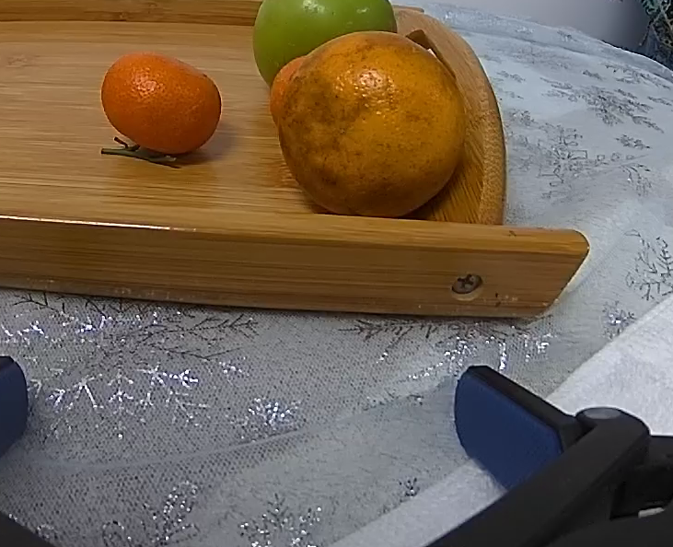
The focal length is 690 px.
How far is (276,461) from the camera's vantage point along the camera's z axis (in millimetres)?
143

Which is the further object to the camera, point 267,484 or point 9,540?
point 267,484

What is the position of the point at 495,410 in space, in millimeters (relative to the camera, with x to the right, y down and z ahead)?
(30, 26, 124)

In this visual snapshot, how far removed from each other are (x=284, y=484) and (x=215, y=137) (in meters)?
0.144

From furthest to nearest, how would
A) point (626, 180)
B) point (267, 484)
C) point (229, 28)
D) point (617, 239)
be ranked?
point (229, 28), point (626, 180), point (617, 239), point (267, 484)

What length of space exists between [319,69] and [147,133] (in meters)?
0.066

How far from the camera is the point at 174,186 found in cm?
21.1

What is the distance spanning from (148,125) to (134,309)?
6.7 centimetres

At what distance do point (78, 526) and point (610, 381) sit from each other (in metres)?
0.129

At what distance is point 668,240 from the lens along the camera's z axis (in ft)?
0.770

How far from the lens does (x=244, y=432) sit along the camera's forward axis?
14.8cm

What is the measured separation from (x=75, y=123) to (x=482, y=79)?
15.1cm

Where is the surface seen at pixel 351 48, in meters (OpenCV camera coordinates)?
(0.005, -0.060, 0.177)

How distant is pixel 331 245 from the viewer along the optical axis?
0.164m

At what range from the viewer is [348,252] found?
0.542ft

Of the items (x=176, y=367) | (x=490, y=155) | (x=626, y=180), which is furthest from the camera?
(x=626, y=180)

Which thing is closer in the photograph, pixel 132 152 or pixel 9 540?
pixel 9 540

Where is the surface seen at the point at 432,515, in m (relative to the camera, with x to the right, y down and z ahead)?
(0.021, 0.050, 0.134)

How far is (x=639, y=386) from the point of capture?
0.163 meters

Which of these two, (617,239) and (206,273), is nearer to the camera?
(206,273)

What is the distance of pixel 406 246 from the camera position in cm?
16.5

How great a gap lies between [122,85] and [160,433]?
0.118 metres

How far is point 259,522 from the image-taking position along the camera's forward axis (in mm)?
130
